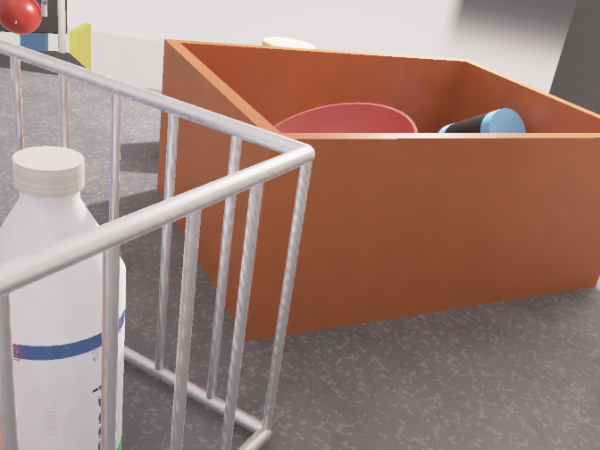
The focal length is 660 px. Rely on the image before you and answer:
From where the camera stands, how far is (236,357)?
35.3cm

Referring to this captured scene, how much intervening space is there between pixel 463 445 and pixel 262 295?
0.18 meters

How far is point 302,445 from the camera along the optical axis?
431 millimetres

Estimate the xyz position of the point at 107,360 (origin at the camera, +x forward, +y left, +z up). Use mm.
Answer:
(259, 75, -53)

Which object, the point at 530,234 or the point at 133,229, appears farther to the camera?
the point at 530,234

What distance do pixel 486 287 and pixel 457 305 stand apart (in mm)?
34

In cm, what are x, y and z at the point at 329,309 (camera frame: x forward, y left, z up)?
(54.5, -2.4, -7.0)

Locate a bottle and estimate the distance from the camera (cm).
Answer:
[51, 312], 30.1 cm

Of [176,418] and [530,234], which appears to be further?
[530,234]

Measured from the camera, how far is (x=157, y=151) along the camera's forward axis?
2.851 feet

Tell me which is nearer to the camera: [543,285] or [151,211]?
[151,211]

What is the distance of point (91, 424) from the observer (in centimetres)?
34.1

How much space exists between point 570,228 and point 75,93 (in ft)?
2.52

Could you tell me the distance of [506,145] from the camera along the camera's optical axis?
544 mm

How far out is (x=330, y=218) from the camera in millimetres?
503

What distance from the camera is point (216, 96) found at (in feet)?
1.80

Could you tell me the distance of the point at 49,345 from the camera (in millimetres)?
308

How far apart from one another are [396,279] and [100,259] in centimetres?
30.5
